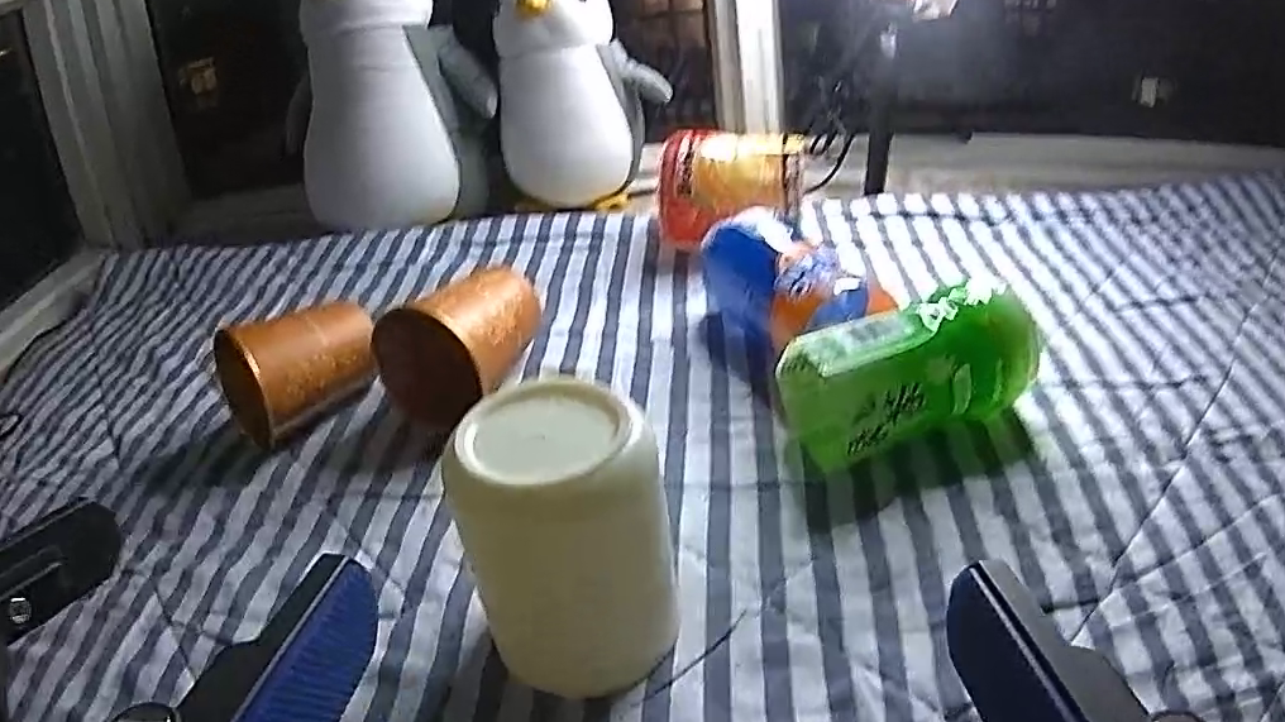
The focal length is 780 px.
would the white cup be more than 100 mm across
Reply YES or NO. -> NO.
what is distance of the green bottle to the camera
(Unit: mm) -> About 328 mm.
Compute the depth of the white cup in camera coordinates. (Unit: mm) -> About 225 mm.
How far is the green bottle at (891, 377) located from the white cup at (553, 474)? (Unit: mm) -> About 169 mm.
